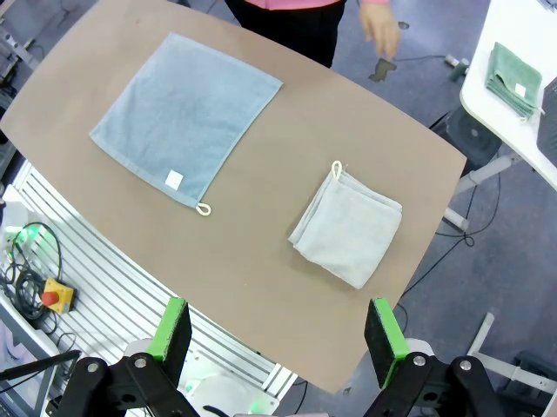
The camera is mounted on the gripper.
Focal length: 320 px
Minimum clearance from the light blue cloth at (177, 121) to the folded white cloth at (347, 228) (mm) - 192 millimeters
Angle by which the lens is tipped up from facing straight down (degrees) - 11 deg
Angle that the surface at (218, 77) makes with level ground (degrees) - 1 deg
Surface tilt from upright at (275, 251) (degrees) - 90 deg
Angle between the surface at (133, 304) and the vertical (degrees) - 89 deg
